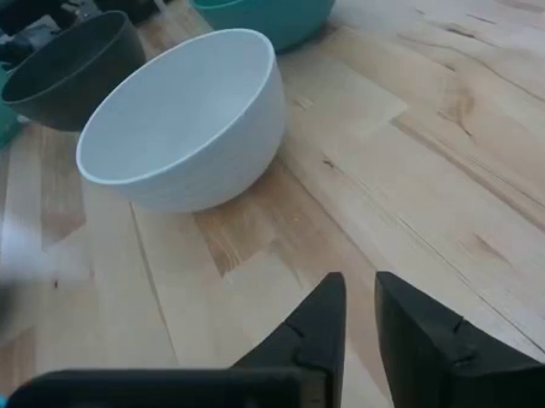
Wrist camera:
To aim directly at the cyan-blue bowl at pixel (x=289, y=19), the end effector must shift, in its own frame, up.
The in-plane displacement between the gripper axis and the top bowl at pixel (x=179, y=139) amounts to 5 in to the left and 0 in up.
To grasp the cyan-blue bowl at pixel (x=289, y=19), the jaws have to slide left.
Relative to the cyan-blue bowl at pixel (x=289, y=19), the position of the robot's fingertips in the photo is lower.
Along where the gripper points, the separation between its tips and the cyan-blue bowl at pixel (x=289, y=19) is 11 in.
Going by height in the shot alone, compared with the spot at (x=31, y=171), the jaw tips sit lower.
